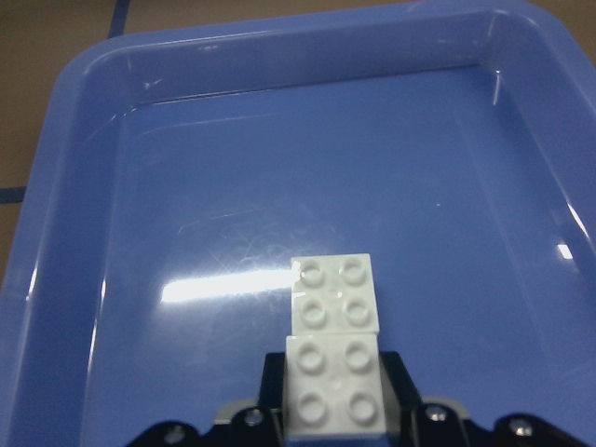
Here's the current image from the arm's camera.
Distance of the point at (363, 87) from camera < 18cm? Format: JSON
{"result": false}

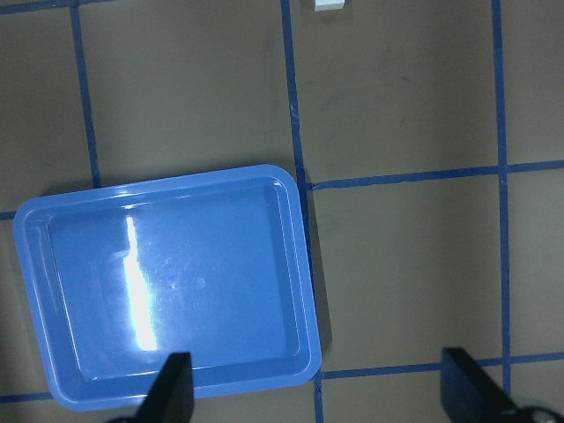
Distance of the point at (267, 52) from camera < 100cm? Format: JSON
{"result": true}

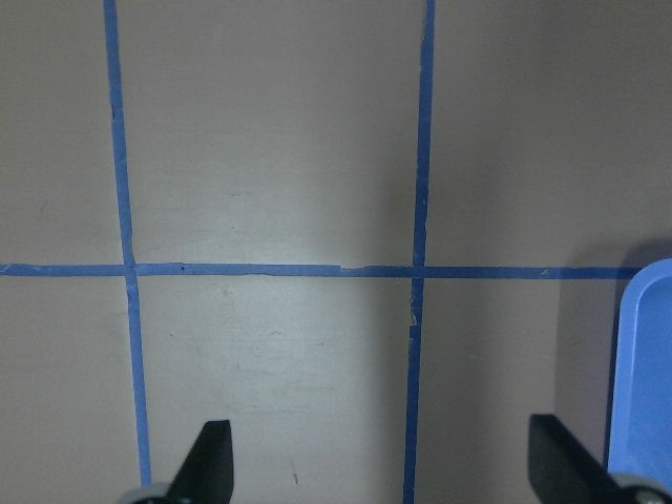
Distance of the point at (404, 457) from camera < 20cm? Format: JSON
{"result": false}

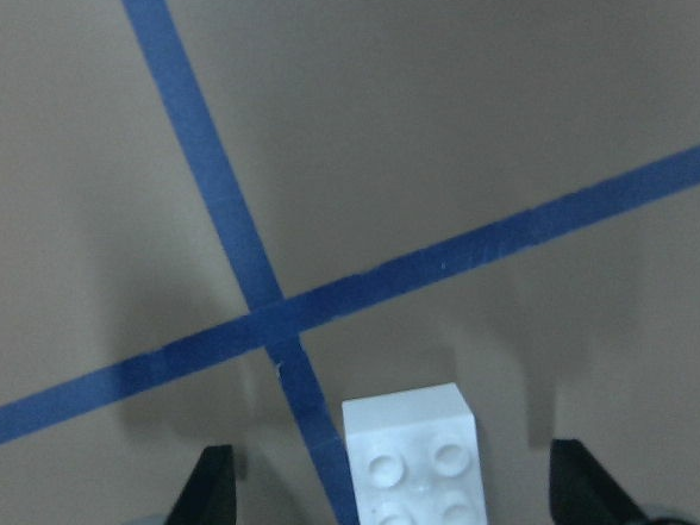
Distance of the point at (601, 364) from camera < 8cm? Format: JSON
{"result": false}

